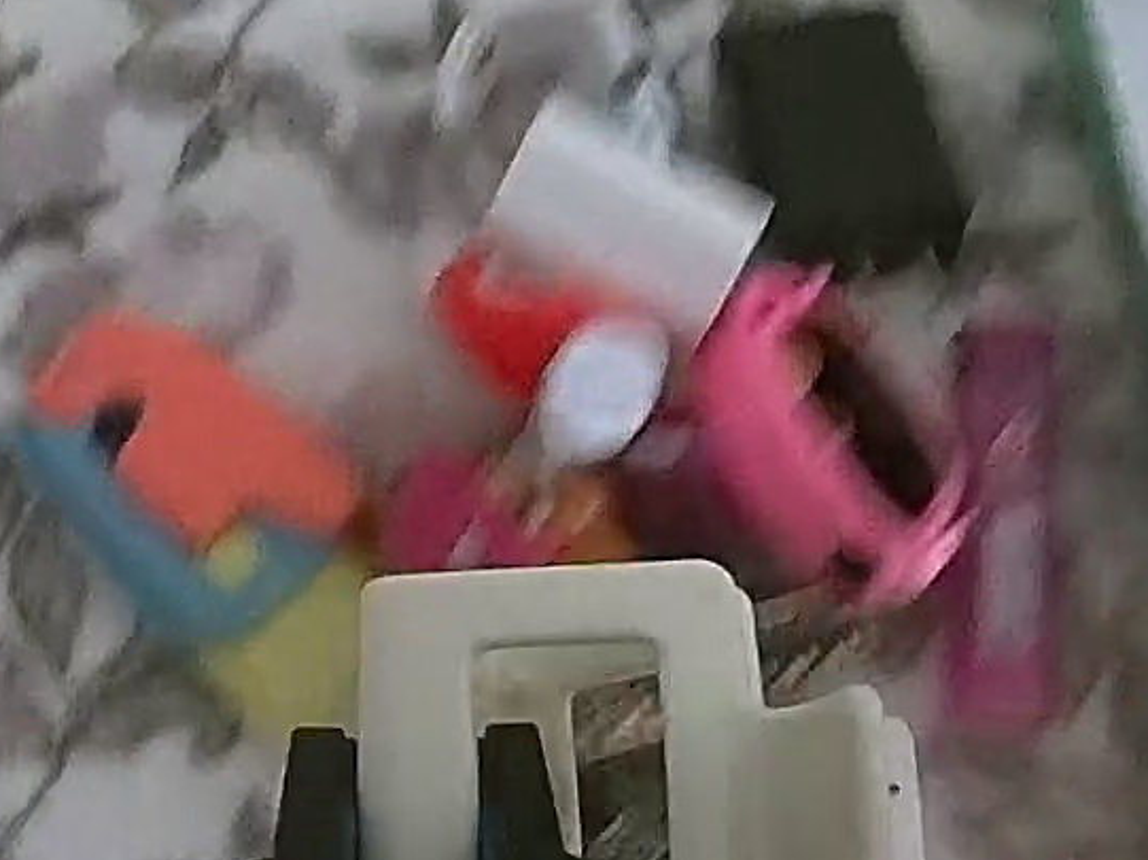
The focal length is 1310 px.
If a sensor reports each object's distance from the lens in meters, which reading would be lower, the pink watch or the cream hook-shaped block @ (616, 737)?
the cream hook-shaped block
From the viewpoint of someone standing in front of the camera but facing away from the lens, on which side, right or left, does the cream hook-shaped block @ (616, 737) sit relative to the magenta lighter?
left
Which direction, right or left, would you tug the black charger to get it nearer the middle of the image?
left
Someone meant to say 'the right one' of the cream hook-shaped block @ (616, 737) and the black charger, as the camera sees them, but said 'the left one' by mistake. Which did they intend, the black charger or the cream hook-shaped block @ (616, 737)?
the black charger
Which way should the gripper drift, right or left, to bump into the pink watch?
right
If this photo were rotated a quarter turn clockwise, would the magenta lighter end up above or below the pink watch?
below
